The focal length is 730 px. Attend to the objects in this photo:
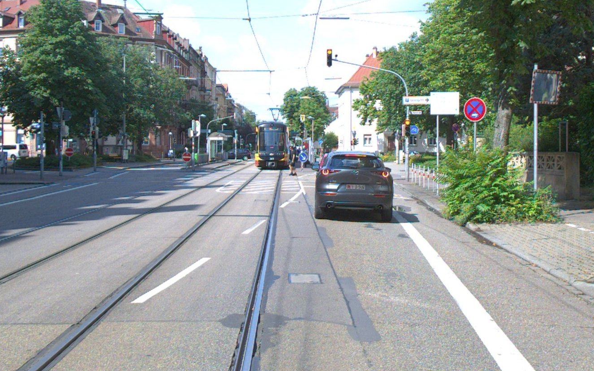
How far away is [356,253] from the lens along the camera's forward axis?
36.4ft

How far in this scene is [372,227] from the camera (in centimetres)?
1504

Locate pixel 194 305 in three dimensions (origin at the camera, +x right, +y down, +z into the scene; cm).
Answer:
(-101, 112, 727)

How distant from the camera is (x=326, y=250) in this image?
37.3ft

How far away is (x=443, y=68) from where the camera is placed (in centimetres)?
4684

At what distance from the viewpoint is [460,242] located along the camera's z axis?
13.0 meters

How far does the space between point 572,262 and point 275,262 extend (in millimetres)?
4265

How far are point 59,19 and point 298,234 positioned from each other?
52.2 m

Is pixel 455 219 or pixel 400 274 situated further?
pixel 455 219

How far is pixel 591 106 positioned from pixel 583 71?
2.01 meters

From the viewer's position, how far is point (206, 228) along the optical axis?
47.1 feet

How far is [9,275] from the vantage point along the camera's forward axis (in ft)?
29.7

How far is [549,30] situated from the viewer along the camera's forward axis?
22535 mm

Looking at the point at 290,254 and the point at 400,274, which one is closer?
the point at 400,274

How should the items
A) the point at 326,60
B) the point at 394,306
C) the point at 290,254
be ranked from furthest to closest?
the point at 326,60 > the point at 290,254 > the point at 394,306

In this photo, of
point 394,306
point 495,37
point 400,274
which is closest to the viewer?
point 394,306

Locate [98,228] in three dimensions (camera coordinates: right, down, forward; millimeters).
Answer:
(-3843, 798, 14340)

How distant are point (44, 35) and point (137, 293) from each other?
5476 cm

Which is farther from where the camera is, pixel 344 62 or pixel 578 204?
pixel 344 62

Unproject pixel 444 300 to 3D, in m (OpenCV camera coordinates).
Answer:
(1.56, 1.17, 7.71)

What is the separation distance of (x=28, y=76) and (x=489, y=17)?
2050 inches

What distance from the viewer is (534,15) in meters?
19.1

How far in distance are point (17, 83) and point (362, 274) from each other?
5721 cm
